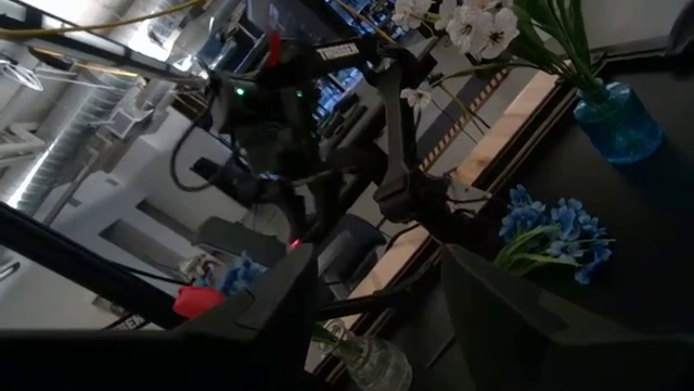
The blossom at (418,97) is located 0.278 meters from the end effector's fingertips.
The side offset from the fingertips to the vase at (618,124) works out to 0.303 meters to the right.
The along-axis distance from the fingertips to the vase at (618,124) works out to 0.316 meters.
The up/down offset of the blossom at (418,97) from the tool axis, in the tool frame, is 0.025 meters up.
